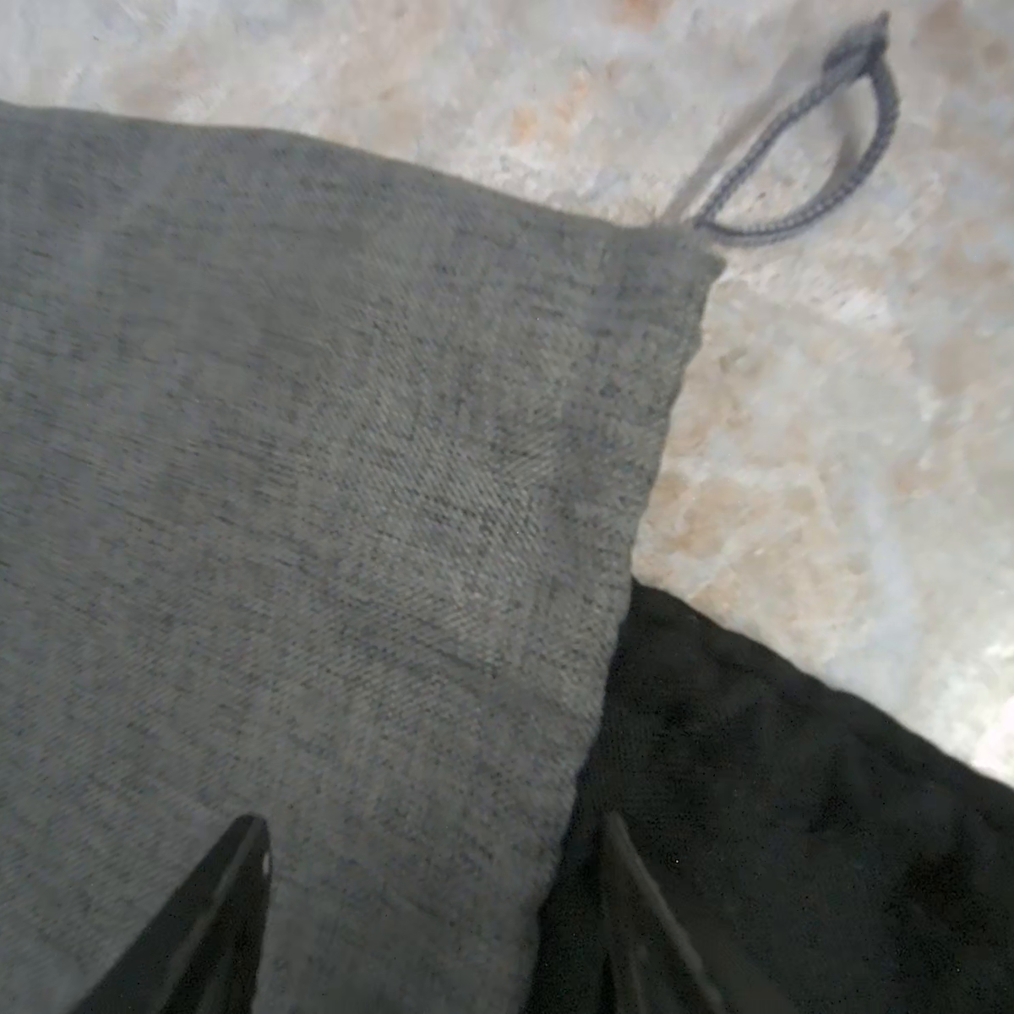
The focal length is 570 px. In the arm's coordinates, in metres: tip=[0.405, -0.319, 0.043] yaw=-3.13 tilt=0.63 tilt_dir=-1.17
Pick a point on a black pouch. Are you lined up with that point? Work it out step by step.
Black pouch: pixel (865, 833)
Where the gripper would land if lowered vertically: (456, 807)
Error right in the picture ≈ 0.070 m
Error up in the picture ≈ 0.000 m
Picture right, in the arm's axes = (cos(yaw), sin(yaw)) = (cos(-3.13), sin(-3.13)) = (-1.000, -0.012)
Picture up, in the arm's axes = (-sin(yaw), cos(yaw)) = (0.012, -1.000)
Move = error right · picture right + error up · picture up = 0.070 · (-1.000, -0.012) + 0.000 · (0.012, -1.000) = (-0.070, -0.001) m
Goal = tip + move = (0.405, -0.319) + (-0.070, -0.001) = (0.335, -0.320) m
Distance to move = √((-0.070)² + (-0.001)²) = 0.070 m
Lined up (within 0.02 m)? 0.070 ≥ 0.02, so no
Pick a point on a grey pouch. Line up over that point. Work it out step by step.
Grey pouch: pixel (207, 438)
Where the gripper would land if lowered vertically: (456, 807)
Error right in the picture ≈ -0.056 m
Error up in the picture ≈ 0.071 m
Picture right, in the arm's axes = (cos(yaw), sin(yaw)) = (cos(-3.13), sin(-3.13)) = (-1.000, -0.012)
Picture up, in the arm's axes = (-sin(yaw), cos(yaw)) = (0.012, -1.000)
Move = error right · picture right + error up · picture up = -0.056 · (-1.000, -0.012) + 0.071 · (0.012, -1.000) = (0.057, -0.070) m
Goal = tip + move = (0.405, -0.319) + (0.057, -0.070) = (0.462, -0.389) m
Distance to move = √(0.057² + (-0.070)²) = 0.090 m
Lined up before the move (within 0.02 m)? 0.090 ≥ 0.02, so no
